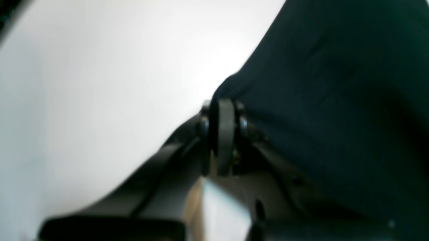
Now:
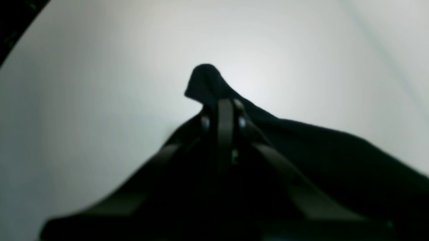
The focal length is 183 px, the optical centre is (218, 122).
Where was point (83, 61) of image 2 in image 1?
[86, 58]
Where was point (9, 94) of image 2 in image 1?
out of view
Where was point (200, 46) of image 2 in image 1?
[225, 55]
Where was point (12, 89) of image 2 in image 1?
out of view
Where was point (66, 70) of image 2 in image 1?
[64, 68]
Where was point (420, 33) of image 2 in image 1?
out of view
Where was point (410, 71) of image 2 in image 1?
out of view
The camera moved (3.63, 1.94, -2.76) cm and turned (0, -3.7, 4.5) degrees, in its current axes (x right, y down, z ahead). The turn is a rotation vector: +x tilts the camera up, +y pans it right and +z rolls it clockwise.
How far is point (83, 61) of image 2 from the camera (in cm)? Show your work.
Same point in image 1: (86, 58)
Lens distortion: small
Without the rotation = (86, 58) rotated by (0, 3.7, -4.5) degrees = (99, 70)
Parallax in x = 99 - 83 = 16 px
Pixels from centre = 99 - 218 = -119 px
Depth = (focal length × move right - pixels from centre × move ahead) / parallax = (183 × 3.63 - (-119) × (-2.76)) / 16 = (664.29 - 328.44) / 16 = 335.85 / 16 = 21.0 cm
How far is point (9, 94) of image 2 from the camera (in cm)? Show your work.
Same point in image 1: out of view, so can't triangulate
Estimated depth ≈ 19.2 cm
